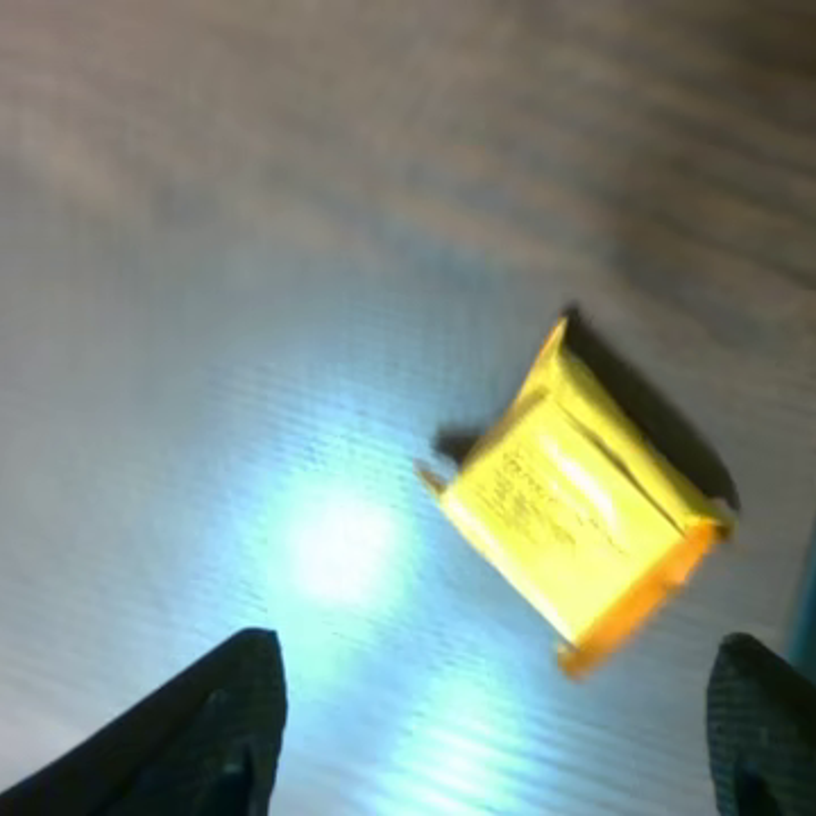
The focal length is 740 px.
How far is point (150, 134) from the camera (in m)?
0.206
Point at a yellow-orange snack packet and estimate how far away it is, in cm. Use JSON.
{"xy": [588, 499], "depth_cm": 18.9}
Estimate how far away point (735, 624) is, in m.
0.217
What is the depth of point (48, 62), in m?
0.205
